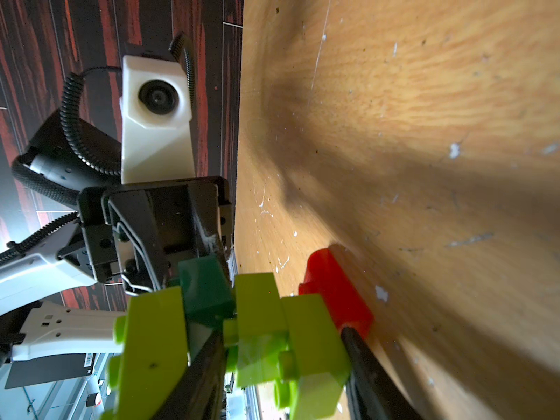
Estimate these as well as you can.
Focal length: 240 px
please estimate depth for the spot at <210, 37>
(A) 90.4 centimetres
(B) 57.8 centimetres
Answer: (B)
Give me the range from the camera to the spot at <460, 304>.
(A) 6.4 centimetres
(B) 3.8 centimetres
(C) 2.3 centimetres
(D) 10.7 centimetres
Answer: (A)
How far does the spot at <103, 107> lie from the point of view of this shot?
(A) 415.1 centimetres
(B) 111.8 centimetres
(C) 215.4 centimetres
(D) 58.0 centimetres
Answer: (D)
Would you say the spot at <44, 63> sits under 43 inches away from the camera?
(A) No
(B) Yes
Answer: (B)
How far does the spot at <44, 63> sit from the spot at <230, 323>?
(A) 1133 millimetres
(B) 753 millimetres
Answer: (B)
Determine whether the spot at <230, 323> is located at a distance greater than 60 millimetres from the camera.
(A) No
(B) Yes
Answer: (B)
